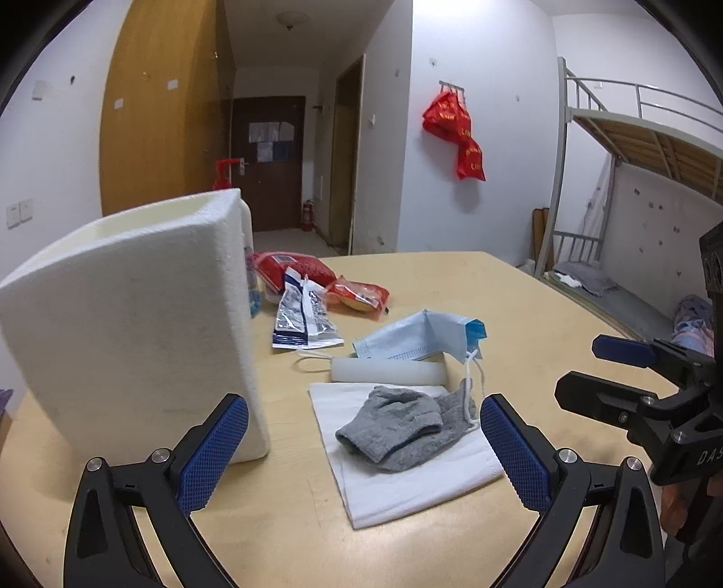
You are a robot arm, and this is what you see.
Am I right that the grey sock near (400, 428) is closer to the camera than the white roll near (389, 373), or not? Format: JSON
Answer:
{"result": true}
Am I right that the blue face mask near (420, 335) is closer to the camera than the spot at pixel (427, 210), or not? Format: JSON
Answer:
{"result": true}
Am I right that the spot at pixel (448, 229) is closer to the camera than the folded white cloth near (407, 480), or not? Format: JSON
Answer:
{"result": false}
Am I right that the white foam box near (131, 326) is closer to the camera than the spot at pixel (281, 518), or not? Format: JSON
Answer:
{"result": true}
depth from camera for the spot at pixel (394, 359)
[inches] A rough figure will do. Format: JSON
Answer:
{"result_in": 10}
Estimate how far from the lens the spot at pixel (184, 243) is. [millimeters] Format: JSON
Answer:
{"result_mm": 89}
